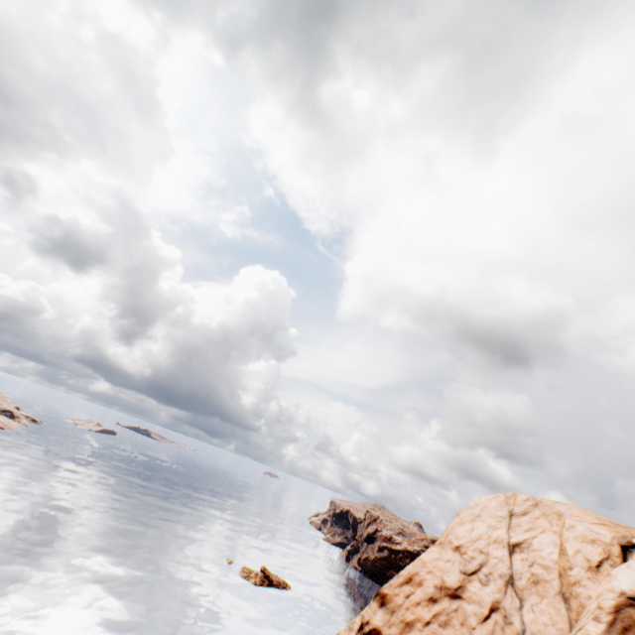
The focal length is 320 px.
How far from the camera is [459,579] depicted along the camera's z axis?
3700 centimetres

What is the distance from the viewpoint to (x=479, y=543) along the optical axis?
38594 mm

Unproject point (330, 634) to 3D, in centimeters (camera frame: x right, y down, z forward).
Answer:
(213, 5048, 5056)

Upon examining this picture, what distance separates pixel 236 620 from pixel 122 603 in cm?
1569

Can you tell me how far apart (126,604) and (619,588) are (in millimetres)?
50865

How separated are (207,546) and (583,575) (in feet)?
224

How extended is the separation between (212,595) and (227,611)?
428 cm

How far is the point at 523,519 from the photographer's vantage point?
37.7 m

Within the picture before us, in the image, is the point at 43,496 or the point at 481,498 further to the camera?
the point at 43,496

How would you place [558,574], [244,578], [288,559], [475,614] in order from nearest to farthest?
1. [558,574]
2. [475,614]
3. [244,578]
4. [288,559]

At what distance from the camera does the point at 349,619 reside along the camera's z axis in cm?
5816

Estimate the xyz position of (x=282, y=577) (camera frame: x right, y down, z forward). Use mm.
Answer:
(-7336, 54243, 66125)

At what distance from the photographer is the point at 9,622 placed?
30.8 metres

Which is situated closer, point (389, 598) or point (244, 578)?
point (389, 598)

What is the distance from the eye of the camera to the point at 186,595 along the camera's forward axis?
46531mm

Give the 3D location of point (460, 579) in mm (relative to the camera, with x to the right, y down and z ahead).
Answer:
(16665, 30505, 36906)

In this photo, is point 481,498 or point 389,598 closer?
point 389,598

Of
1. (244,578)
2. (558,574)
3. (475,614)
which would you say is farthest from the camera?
(244,578)

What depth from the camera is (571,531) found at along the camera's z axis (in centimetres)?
2922

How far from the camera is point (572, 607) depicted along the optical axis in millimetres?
25641

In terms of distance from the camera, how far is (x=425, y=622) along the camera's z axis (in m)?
35.6

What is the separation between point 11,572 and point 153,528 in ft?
108

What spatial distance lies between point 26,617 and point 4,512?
94.3 feet
